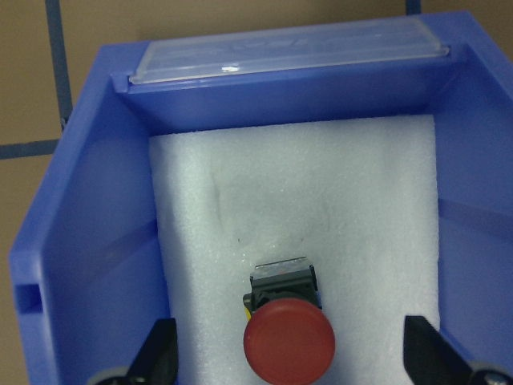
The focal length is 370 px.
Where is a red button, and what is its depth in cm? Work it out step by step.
Position in the image: (289, 337)
Edges: (244, 341), (334, 341)
Size in the image = 334 - 244 = 90 px
Actual size ≈ 3.7 cm
Distance = focal length × actual size / size in the image = 370 × 3.7 / 90 = 15.2 cm
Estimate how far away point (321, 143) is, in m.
0.223
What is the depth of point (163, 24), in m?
0.248
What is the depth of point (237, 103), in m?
0.202
